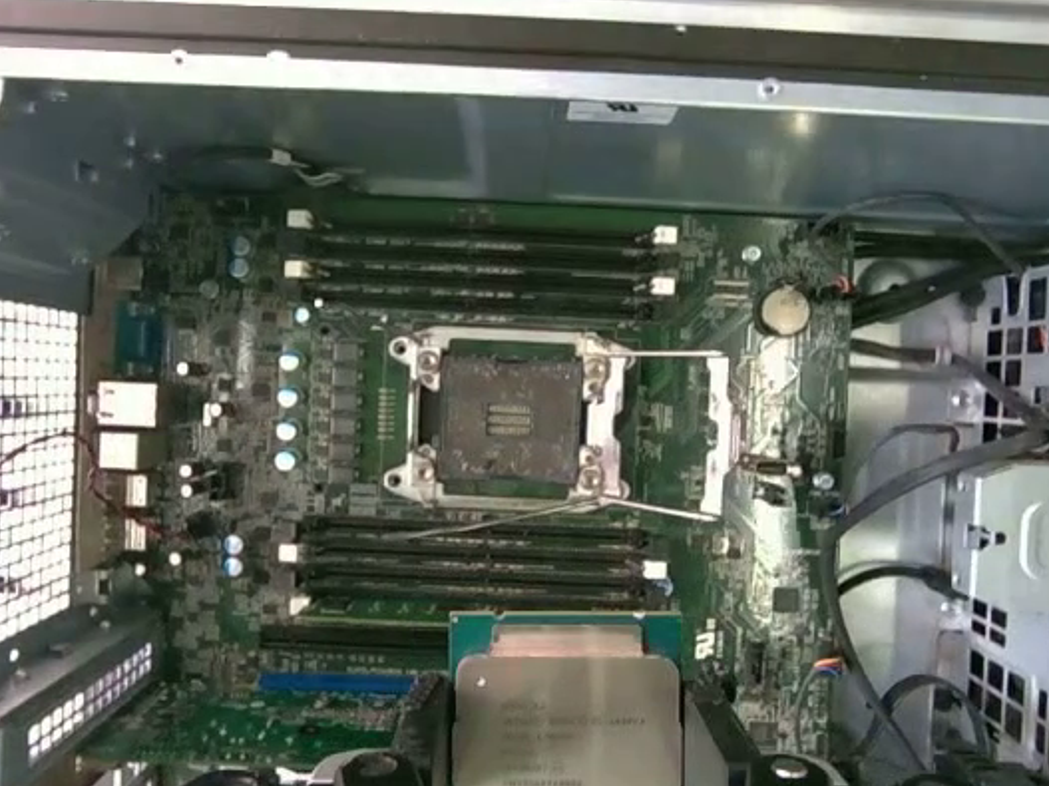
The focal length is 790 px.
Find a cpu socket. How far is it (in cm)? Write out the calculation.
Position in the image: (510, 406)
Edges: (408, 415), (613, 421)
Size in the image = sqrt((613 - 408)^2 + (421 - 415)^2) = 205 px
Real size ≈ 8.5 cm
Depth = focal length * real size / size in the image = 790 * 8.5 / 205 = 32.8 cm
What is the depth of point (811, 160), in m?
0.252
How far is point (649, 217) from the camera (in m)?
0.331
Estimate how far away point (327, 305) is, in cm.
33.2
